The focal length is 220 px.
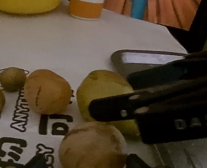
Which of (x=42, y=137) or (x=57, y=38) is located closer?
(x=42, y=137)

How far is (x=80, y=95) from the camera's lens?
19.7 centimetres

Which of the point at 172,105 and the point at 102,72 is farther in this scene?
the point at 102,72

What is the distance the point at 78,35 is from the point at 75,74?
14.1 centimetres

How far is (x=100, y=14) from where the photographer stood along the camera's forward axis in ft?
1.660

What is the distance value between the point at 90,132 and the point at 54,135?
2.21 inches

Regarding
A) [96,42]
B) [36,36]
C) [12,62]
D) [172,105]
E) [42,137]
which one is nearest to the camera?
[172,105]

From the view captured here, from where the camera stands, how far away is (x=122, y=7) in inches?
35.09

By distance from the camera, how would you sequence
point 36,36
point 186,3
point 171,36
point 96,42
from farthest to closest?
point 186,3 > point 171,36 > point 96,42 > point 36,36

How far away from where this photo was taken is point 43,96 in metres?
0.187

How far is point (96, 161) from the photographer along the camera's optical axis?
0.461ft

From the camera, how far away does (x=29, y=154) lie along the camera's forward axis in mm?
165

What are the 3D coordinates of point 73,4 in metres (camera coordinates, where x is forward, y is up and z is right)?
(0.472, 0.185, -0.066)

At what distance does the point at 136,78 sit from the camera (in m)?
0.207

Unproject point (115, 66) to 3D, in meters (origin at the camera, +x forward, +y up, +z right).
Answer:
(0.308, 0.025, 0.017)

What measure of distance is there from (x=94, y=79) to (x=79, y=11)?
32.5cm

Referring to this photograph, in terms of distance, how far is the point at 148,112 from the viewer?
11.0 centimetres

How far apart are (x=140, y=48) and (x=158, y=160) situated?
0.870 ft

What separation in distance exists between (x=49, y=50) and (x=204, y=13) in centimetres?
97.9

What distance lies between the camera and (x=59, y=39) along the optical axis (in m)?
0.366

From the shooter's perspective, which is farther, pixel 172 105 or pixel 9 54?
pixel 9 54

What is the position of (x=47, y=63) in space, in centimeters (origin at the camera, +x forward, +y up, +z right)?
(29.2, 2.9, -7.7)
